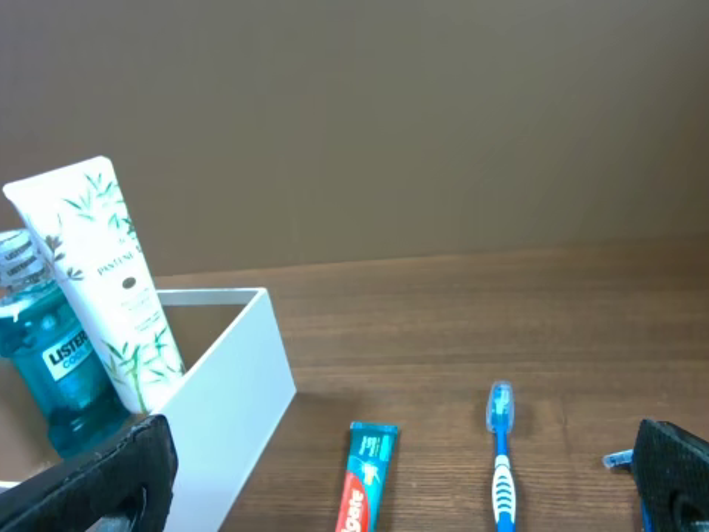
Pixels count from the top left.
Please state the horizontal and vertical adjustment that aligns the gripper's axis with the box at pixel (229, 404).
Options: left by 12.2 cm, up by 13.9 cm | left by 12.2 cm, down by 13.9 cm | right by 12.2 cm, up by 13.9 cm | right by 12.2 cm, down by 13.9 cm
left by 12.2 cm, down by 13.9 cm
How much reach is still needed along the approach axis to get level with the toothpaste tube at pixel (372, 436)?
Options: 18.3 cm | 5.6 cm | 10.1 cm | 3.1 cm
18.3 cm
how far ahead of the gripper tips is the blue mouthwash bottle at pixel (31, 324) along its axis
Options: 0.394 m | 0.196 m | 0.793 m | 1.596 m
0.196 m
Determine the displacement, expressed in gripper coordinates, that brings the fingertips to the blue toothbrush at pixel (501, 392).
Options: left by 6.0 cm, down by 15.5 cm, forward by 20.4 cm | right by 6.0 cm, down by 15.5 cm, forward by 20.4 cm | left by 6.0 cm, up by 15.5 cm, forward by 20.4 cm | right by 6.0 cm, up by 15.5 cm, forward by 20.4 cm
right by 6.0 cm, down by 15.5 cm, forward by 20.4 cm
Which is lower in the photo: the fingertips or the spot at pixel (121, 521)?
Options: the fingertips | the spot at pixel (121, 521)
the spot at pixel (121, 521)
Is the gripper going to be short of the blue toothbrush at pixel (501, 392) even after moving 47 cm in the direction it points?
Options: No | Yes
No
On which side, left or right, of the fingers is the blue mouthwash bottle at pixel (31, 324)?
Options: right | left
left
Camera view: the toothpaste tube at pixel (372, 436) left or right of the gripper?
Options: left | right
left
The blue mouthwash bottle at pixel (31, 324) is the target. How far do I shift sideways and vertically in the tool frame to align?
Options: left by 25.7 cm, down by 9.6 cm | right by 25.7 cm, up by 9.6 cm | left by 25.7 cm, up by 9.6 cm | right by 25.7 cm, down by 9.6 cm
left by 25.7 cm, down by 9.6 cm
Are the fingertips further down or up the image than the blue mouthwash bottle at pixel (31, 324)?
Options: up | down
down
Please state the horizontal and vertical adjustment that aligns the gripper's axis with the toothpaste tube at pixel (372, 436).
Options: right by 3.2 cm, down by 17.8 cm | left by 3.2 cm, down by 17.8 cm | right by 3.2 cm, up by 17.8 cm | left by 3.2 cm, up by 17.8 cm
left by 3.2 cm, down by 17.8 cm
